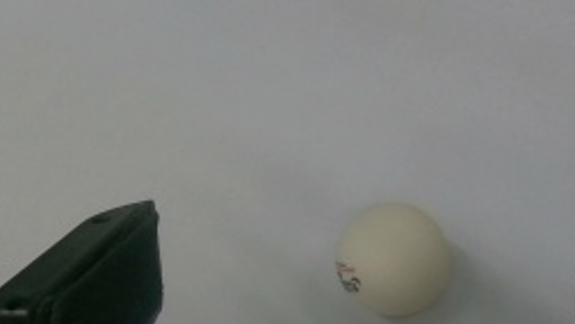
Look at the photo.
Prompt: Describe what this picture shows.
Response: A small off-white ball with a dark printed mark rests on a plain pale grey surface, with a dark gripper finger at the lower left.

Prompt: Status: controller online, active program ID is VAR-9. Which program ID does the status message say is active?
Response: The active program ID is VAR-9.

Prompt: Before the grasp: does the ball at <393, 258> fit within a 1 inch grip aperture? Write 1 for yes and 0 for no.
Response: 0

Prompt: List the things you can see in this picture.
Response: A ball, a dark gripper finger, a pale surface

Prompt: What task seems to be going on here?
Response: The gripper may be about to pick up the ball, though it isn't touching it yet.

